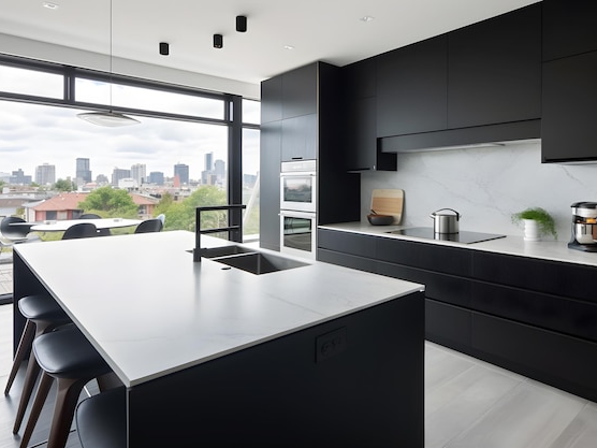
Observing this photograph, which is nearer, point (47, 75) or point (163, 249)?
point (163, 249)

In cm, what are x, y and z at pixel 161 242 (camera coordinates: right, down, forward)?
(-96, 13, 282)

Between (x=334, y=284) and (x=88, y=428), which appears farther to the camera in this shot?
(x=334, y=284)

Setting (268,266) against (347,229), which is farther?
(347,229)

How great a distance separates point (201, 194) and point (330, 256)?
6.86 feet

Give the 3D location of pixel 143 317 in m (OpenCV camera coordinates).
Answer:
(-0.49, 0.30, 1.28)

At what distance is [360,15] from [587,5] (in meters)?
1.49

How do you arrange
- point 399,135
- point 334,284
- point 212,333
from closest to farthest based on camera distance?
point 212,333 < point 334,284 < point 399,135

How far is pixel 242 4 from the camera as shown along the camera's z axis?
291 centimetres

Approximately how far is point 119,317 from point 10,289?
3720 millimetres

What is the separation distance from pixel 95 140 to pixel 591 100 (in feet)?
14.7

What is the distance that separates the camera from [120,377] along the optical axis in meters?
0.91

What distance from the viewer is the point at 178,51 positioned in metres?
3.99

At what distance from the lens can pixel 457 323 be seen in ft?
9.49

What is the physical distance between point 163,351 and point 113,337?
0.66 feet

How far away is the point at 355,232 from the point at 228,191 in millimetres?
2280

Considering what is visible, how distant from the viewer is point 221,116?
17.3 ft

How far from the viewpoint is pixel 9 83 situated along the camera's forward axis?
12.6ft

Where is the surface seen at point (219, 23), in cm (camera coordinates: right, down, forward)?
(-64, -163, 325)

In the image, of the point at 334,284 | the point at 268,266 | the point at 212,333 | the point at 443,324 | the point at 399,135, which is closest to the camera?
the point at 212,333

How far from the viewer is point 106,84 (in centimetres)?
438

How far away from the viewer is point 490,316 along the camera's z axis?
268 centimetres

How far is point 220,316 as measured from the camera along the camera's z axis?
128 centimetres
